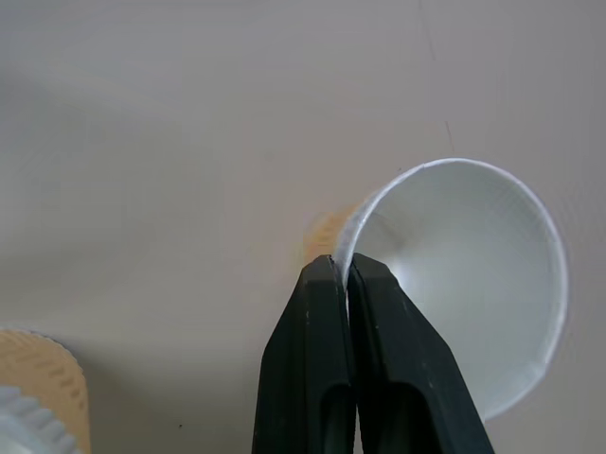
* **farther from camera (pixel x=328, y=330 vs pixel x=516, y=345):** Pixel x=516, y=345.
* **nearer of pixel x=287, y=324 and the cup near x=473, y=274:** Pixel x=287, y=324.
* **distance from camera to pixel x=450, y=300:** 0.128 metres.
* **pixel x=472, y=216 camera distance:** 0.113 metres.
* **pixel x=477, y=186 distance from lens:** 0.102 metres.
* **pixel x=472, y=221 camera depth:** 0.114 metres.
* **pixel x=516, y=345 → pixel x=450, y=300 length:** 0.027 metres.
